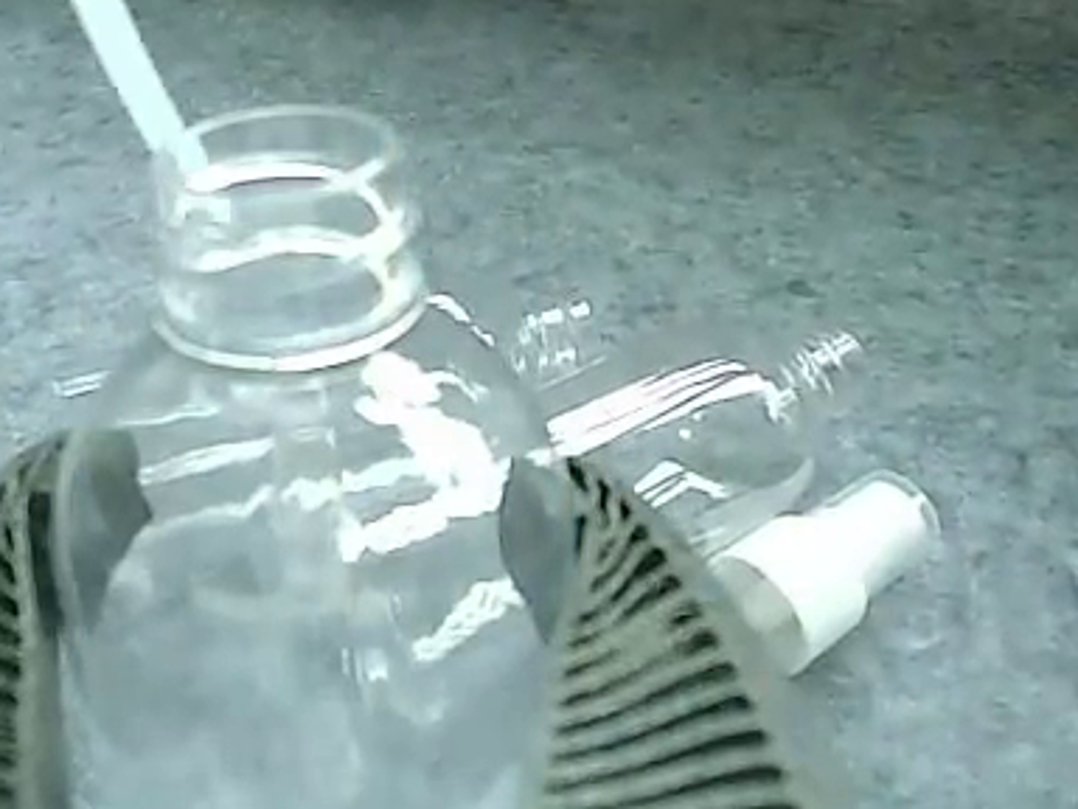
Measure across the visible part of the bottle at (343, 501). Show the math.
Physical size ≈ 4.4 cm
Edges: (54, 501), (571, 501)
Size in the image = 571 − 54 = 517 px
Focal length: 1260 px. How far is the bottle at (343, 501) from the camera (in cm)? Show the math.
Distance from the camera = focal length × physical size / size in the image = 1260 × 4.4 / 517 = 10.7 cm
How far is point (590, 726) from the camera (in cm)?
9.0
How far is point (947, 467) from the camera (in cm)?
25.6
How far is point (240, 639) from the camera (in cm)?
10.2
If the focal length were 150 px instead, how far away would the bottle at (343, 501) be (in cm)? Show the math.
Distance from the camera = focal length × physical size / size in the image = 150 × 4.4 / 517 = 1.3 cm
